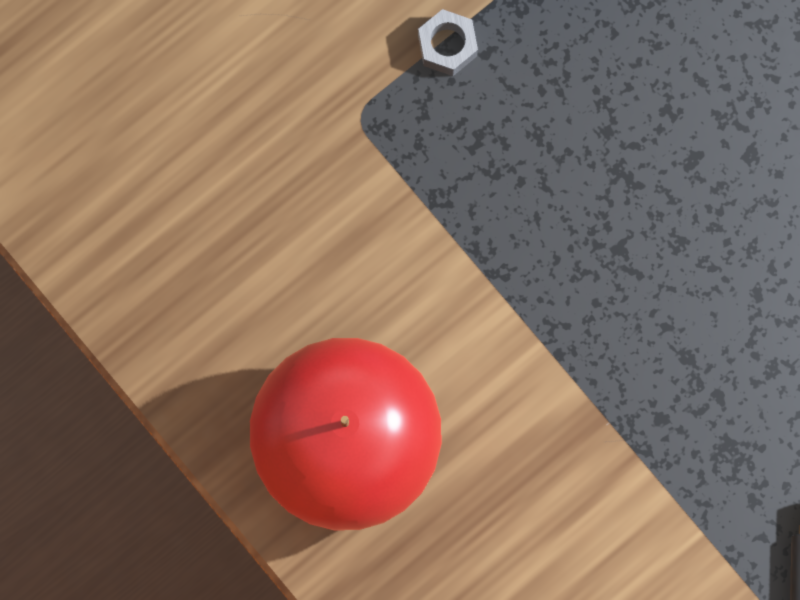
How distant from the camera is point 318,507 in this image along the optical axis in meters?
0.925

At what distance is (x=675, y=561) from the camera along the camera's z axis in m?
0.970

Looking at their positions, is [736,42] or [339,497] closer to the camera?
[339,497]

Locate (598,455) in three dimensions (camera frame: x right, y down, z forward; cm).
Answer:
(6.9, 5.4, 97.6)

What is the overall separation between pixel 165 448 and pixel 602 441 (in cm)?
15.2

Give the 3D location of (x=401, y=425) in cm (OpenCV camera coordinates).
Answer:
(0.0, 4.1, 92.1)

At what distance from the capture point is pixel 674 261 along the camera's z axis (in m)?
0.987

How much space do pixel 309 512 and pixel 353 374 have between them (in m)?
0.049

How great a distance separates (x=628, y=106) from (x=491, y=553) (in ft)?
0.545

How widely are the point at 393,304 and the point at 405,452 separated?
7.9 cm

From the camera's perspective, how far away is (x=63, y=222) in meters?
0.987

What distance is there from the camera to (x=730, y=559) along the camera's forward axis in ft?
3.184

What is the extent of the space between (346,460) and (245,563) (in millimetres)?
713

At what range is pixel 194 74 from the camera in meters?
0.996

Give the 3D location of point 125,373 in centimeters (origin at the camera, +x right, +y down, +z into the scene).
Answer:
(-9.6, 2.6, 97.8)

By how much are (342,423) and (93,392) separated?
74.2 centimetres

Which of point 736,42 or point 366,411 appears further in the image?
point 736,42

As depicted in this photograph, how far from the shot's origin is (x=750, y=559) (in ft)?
3.184

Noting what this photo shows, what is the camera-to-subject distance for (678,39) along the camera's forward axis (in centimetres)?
100.0

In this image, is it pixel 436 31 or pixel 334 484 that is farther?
pixel 436 31

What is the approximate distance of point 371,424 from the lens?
91.7 centimetres
